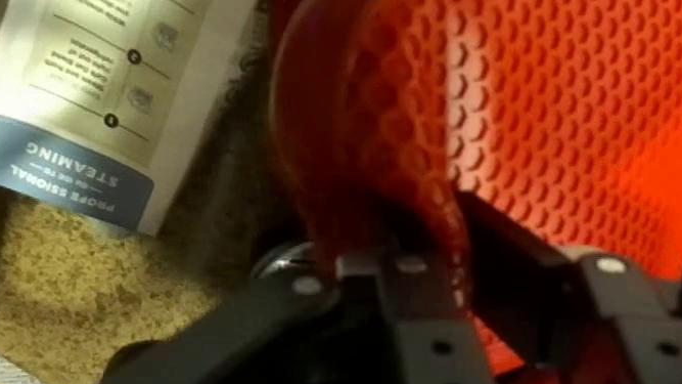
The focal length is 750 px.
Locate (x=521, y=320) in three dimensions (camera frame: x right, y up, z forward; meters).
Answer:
(0.030, -0.022, 0.130)

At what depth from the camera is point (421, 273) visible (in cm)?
12.5

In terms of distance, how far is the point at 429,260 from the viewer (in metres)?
0.13

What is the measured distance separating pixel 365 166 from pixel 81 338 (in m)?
0.36

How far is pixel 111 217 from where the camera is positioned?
12.46 inches

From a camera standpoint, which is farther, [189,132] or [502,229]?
[189,132]

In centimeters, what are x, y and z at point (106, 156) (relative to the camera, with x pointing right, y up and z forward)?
(-9.6, 1.5, 30.3)

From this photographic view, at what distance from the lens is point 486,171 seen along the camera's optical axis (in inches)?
6.67

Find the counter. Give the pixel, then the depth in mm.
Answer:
(106, 290), 431 mm

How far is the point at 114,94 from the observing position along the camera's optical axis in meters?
0.29

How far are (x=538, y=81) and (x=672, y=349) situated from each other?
3.34 inches

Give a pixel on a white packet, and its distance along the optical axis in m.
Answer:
(135, 12), 0.273 m

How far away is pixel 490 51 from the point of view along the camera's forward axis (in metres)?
0.16

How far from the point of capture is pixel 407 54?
5.74 inches

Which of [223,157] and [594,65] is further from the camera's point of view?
[223,157]

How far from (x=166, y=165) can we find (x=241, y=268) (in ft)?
0.42

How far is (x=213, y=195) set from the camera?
38.6 cm

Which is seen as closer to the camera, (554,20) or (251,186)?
(554,20)

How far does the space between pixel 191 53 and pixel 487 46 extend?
149mm
